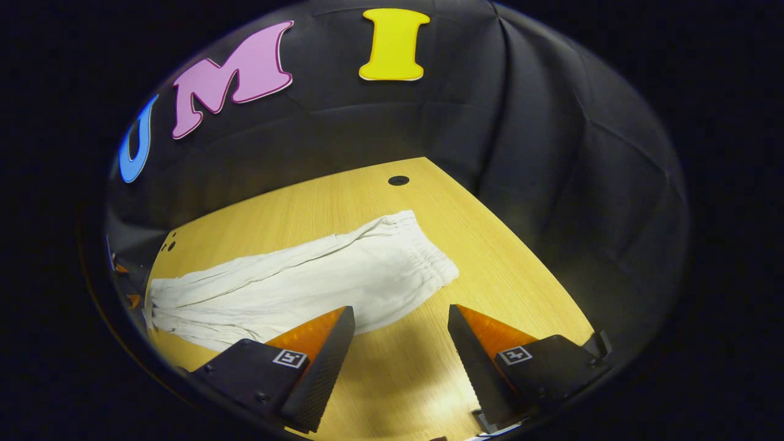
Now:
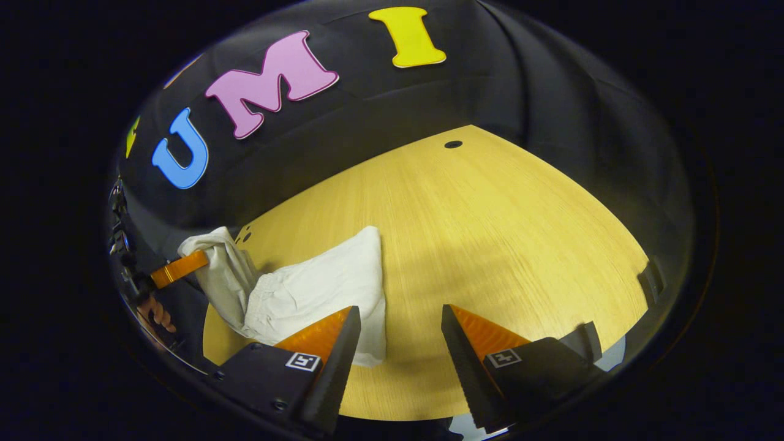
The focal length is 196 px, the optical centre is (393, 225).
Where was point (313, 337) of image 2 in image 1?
on the gripper
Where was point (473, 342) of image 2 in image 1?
on the gripper
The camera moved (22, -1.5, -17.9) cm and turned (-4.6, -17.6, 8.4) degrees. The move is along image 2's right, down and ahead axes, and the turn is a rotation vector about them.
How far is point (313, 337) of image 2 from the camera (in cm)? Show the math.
Same point in image 1: it moves with the camera, so can't triangulate
Depth by eye ~ 9.3 cm
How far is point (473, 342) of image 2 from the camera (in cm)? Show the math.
Same point in image 1: it moves with the camera, so can't triangulate
Depth by eye ~ 8.4 cm
